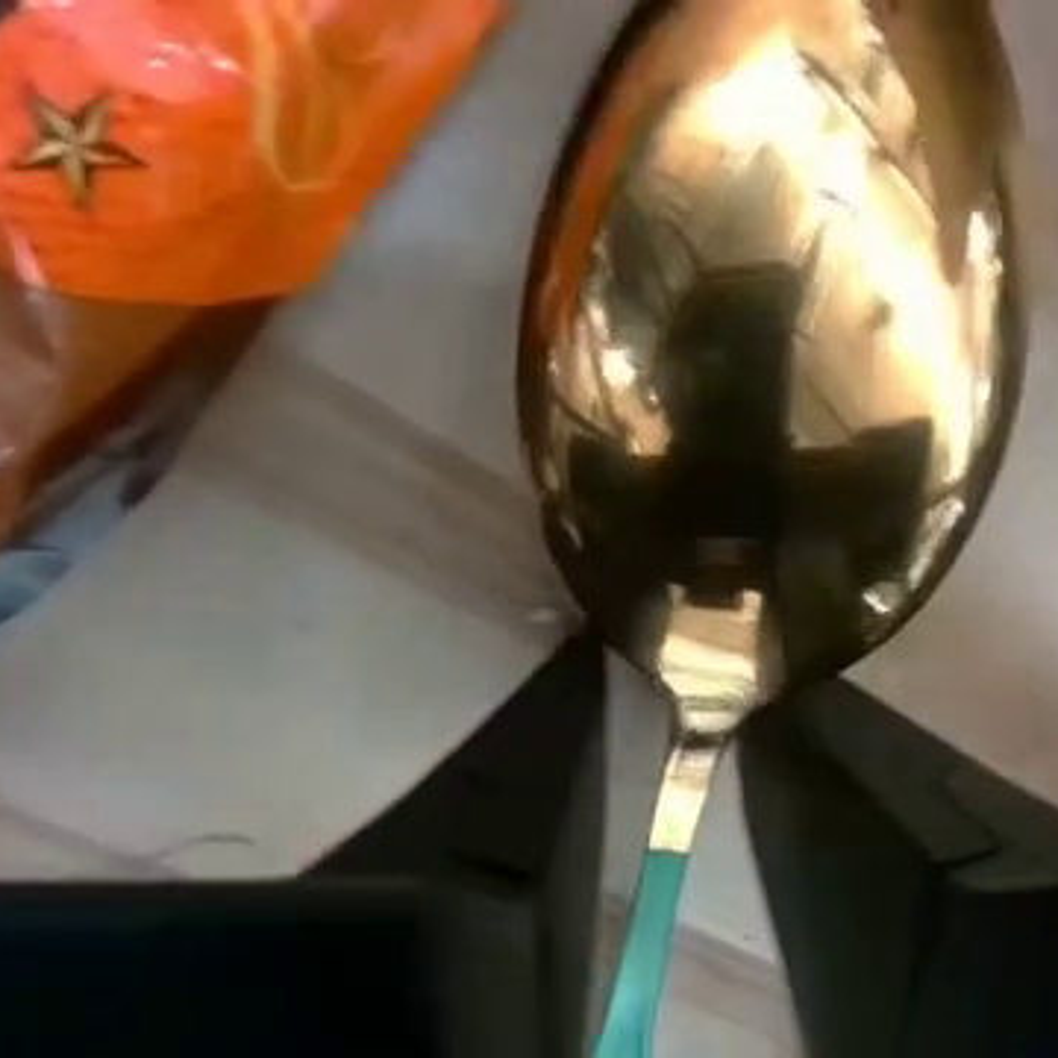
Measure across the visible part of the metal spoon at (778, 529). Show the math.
Physical size ≈ 3.7 cm
Edge pixels: (545, 529), (965, 529)
Size in the image = 965 − 545 = 420 px
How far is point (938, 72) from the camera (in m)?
0.07
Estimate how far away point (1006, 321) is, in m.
0.08
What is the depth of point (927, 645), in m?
0.12
